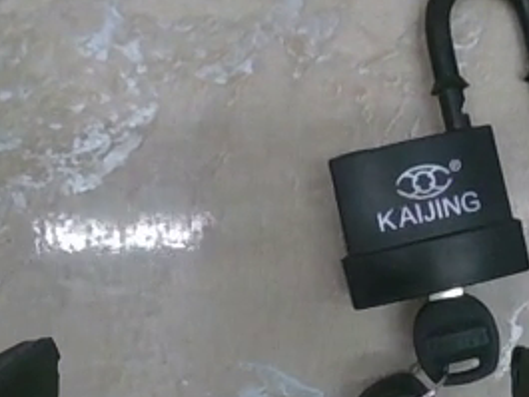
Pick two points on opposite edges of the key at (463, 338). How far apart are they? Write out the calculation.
True size ≈ 2.6 cm
Edge pixels: (414, 338), (498, 338)
Size in the image = 498 - 414 = 84 px
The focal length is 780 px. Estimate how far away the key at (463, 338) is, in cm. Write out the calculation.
Depth = focal length · true size / size in the image = 780 · 2.6 / 84 = 24.1 cm
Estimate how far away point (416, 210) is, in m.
0.237
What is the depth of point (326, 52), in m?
0.261
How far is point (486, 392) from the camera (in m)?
0.265
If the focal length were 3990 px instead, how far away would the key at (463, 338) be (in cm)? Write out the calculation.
Depth = focal length · true size / size in the image = 3990 · 2.6 / 84 = 123.5 cm
